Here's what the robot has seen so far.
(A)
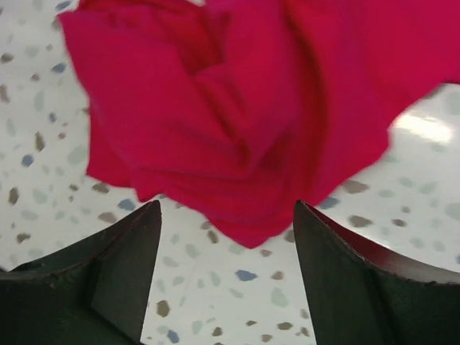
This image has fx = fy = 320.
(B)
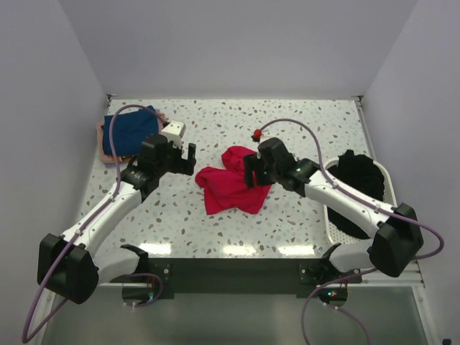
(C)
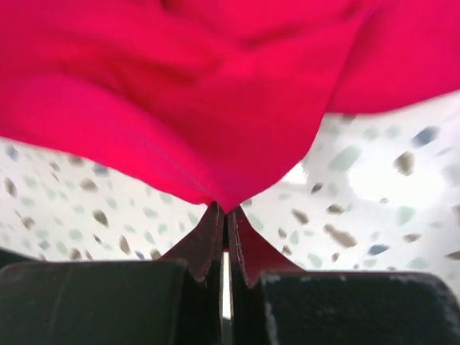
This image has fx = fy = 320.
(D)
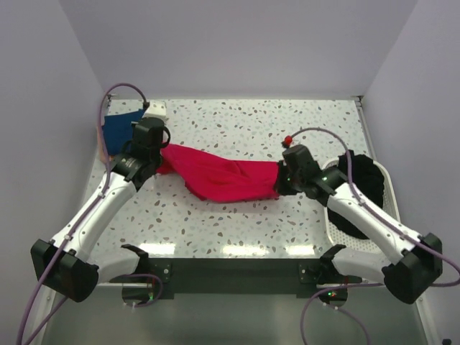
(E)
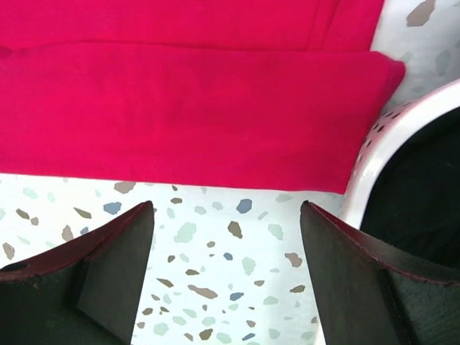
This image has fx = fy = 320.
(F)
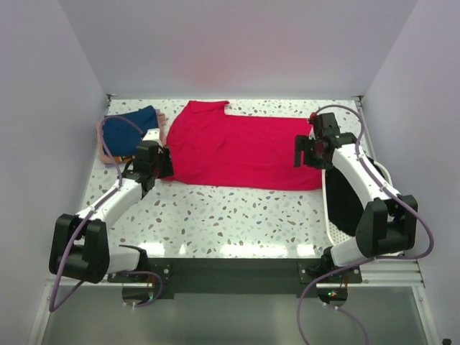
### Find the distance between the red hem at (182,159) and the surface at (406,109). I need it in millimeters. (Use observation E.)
166 millimetres

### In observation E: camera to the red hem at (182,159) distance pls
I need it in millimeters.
259 millimetres

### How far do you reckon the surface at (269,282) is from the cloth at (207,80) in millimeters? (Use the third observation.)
239 millimetres

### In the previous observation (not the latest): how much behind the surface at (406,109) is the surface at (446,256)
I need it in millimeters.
77 millimetres

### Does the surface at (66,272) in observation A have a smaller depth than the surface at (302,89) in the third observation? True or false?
true

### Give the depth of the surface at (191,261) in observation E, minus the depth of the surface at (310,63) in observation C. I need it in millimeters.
69 millimetres

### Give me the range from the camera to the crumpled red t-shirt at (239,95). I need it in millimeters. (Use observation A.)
180 millimetres

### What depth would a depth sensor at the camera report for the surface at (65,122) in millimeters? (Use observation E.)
255 millimetres

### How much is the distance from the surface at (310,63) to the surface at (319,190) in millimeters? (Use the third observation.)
108 millimetres

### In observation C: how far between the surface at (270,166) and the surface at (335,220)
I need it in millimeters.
79 millimetres

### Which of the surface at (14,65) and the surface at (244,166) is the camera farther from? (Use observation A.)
the surface at (14,65)

